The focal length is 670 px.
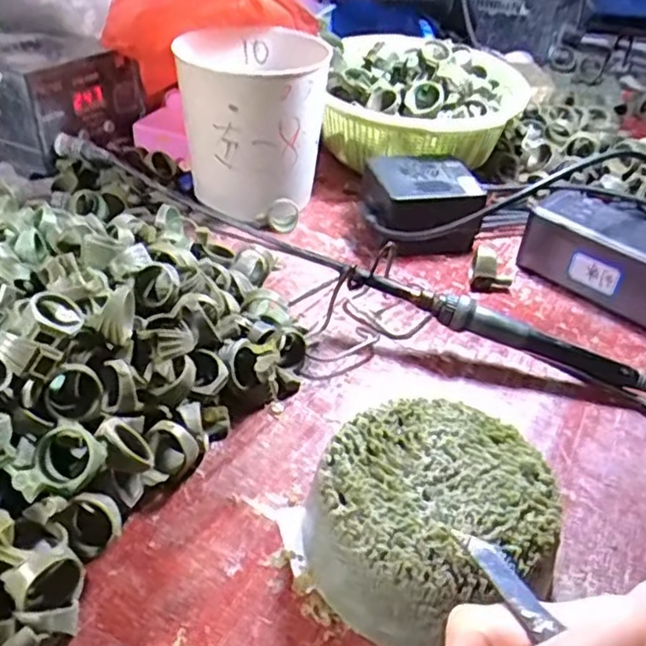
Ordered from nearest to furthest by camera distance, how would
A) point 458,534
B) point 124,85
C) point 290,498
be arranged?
point 458,534
point 290,498
point 124,85

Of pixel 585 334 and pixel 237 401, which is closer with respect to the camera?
pixel 237 401

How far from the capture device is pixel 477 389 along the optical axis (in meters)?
0.398

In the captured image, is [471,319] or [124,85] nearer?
[471,319]

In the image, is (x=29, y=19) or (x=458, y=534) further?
(x=29, y=19)

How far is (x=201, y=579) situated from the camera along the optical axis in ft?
0.937

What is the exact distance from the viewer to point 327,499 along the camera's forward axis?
27.7 centimetres

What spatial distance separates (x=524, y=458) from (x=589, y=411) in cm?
11.3

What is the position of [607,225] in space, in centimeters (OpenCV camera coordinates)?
(19.8, -6.8, 46.3)

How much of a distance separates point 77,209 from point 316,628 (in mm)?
364

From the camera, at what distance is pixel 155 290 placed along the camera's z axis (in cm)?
38.0

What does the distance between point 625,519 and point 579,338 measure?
0.145 metres

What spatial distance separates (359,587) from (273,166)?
325mm

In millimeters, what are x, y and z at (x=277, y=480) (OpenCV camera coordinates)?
(-23, 78, 330)

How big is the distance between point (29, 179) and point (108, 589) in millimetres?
391

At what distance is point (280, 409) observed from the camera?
0.369 meters

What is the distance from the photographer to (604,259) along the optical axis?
457 mm

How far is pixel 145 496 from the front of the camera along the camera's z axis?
0.317m

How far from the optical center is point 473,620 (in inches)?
7.44

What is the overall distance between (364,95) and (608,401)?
12.87 inches

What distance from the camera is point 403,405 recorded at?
12.39 inches

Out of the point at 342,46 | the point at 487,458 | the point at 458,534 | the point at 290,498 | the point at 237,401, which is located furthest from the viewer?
the point at 342,46

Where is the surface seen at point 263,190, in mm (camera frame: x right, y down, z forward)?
(-45, -101, 507)
